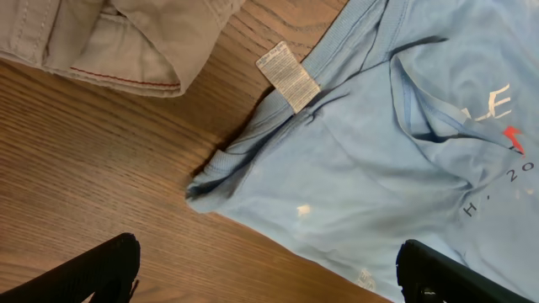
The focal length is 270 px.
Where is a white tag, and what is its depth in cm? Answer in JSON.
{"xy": [280, 66], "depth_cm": 20.1}
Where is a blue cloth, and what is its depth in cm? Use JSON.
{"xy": [399, 163], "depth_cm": 25.2}
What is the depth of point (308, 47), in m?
0.201
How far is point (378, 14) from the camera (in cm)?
20.0
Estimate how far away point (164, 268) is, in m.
0.253
